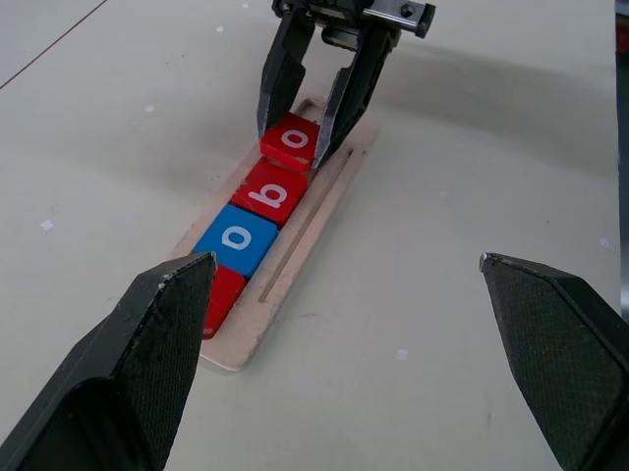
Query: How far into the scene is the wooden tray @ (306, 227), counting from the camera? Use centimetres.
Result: 19.9 centimetres
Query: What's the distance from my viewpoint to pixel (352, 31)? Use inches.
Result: 7.9 inches
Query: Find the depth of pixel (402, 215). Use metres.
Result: 0.209 metres
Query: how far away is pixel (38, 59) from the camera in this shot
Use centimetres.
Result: 25.5 centimetres
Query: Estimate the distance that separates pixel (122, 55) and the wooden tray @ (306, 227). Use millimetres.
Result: 185 millimetres
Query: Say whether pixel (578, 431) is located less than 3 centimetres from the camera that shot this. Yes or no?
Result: no
